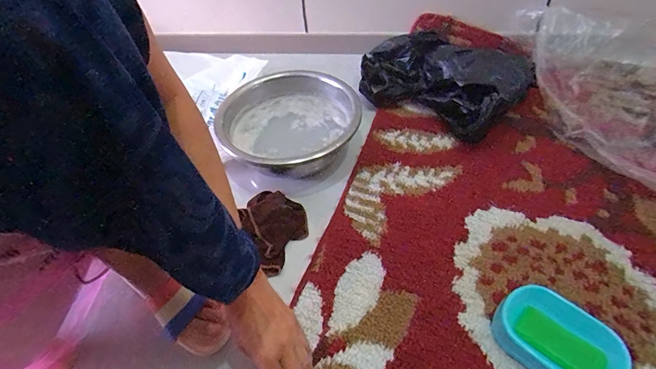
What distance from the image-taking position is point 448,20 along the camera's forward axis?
91.2 cm

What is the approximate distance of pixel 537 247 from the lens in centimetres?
56.8

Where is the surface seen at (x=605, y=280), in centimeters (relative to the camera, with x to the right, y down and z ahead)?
(41.5, 14.4, 52.5)

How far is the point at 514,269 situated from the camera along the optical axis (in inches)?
21.47

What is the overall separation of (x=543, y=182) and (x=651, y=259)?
191mm

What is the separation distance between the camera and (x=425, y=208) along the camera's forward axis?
0.641 m

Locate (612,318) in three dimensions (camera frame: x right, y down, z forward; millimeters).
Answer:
(399, 188, 493)

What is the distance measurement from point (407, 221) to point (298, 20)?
64.6cm

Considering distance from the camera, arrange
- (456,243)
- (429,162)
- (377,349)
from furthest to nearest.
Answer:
1. (429,162)
2. (456,243)
3. (377,349)

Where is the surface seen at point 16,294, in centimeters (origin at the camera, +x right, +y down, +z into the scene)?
(-35.7, 12.6, 40.2)

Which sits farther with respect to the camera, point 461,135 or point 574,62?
point 574,62

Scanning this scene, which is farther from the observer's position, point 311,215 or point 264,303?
point 311,215

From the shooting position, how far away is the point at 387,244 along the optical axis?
0.593 metres

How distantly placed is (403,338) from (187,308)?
312 mm

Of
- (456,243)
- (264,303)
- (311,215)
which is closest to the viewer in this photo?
(264,303)

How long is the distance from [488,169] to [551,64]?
35.9cm

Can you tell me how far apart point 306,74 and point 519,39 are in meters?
0.591

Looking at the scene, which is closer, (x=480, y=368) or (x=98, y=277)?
(x=480, y=368)

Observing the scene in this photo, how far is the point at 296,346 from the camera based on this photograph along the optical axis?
416mm

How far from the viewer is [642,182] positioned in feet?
2.034

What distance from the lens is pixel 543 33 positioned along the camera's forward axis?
878mm

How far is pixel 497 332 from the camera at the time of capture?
48.1cm

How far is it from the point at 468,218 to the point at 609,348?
9.89 inches
